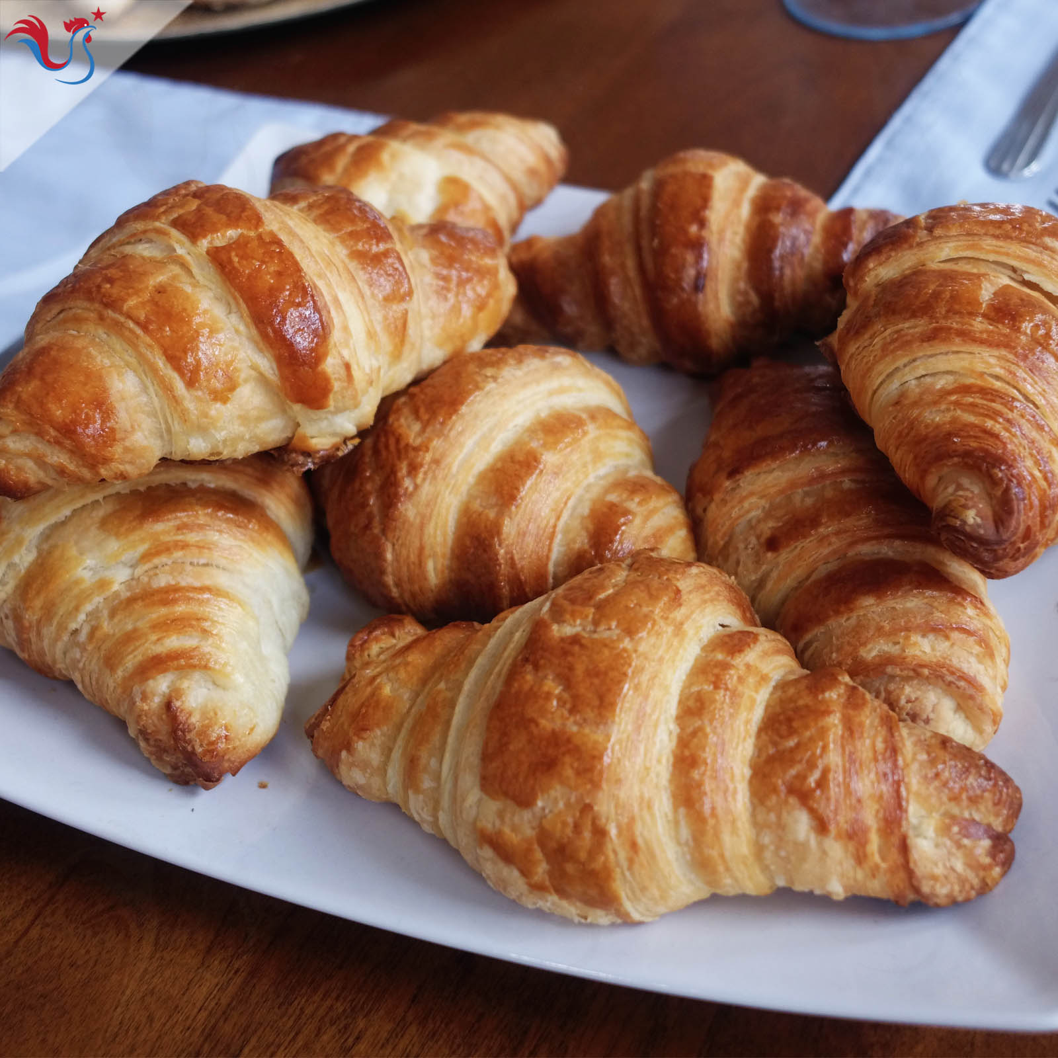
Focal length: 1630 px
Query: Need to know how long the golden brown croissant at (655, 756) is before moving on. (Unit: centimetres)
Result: Approximately 13.5 cm.
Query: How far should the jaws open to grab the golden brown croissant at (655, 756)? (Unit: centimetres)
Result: Roughly 7.0 cm.
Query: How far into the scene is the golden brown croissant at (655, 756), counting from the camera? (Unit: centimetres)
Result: Depth: 31.8 cm.
